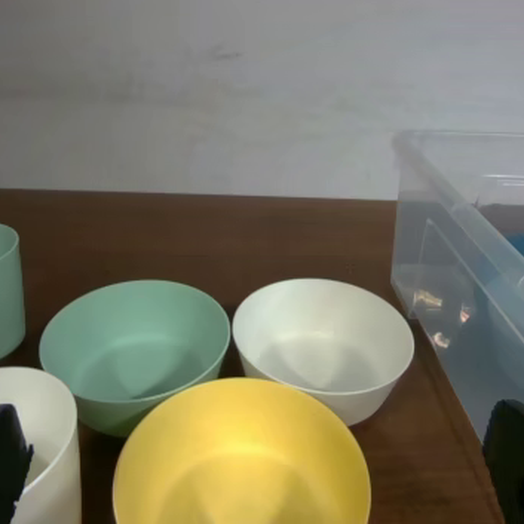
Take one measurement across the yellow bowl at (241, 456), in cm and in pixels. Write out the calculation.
True span ≈ 11.7 cm
Edges: (123, 451), (359, 451)
Apparent span = 359 − 123 = 236 px
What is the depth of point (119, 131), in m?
0.585
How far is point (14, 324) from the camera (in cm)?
35.6
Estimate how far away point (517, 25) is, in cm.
52.5
